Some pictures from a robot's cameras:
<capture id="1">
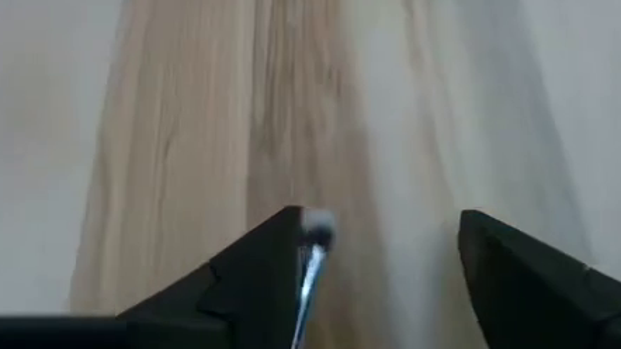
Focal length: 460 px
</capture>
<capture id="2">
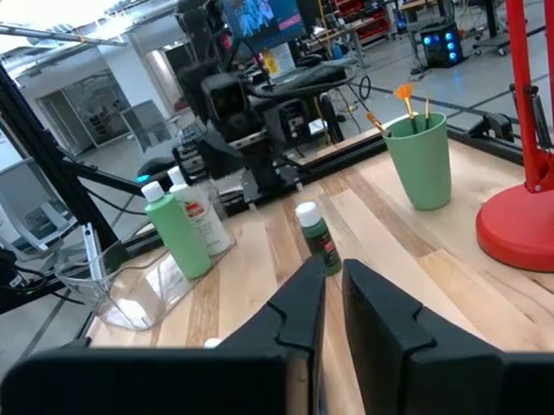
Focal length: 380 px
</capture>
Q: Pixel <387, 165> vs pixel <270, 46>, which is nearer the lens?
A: pixel <387, 165>
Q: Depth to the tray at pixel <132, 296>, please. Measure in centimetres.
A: ~66.1 cm
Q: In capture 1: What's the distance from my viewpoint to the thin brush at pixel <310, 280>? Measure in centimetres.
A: ~11.3 cm
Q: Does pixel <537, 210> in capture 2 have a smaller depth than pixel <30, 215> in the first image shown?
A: no
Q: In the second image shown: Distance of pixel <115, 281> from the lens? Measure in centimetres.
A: ~74.6 cm
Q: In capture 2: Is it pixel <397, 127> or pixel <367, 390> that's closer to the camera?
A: pixel <367, 390>
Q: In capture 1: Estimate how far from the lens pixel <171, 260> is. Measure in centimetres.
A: ~12.2 cm
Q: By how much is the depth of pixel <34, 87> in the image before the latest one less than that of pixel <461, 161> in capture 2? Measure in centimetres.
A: 47.8 cm
